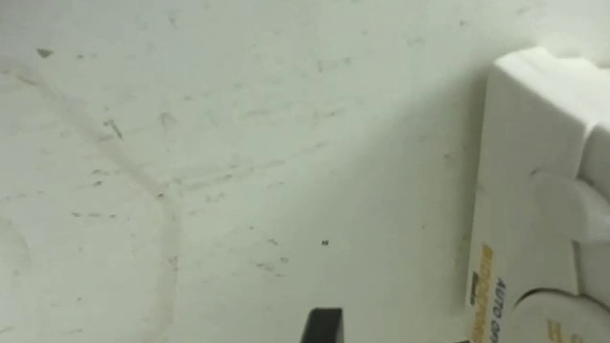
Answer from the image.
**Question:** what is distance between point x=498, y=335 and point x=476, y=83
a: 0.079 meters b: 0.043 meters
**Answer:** a

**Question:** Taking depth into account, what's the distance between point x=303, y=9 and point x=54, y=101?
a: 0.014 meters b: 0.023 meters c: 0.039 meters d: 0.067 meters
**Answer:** d

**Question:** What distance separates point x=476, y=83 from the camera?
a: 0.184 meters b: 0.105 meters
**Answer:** a

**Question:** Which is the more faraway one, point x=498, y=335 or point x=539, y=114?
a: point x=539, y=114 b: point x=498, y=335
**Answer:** b

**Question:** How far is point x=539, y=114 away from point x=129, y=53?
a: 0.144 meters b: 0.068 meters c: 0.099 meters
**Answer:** c

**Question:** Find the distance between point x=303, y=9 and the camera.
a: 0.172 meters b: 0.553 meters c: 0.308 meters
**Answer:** a

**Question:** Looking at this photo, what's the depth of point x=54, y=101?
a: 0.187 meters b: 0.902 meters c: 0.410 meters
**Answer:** a

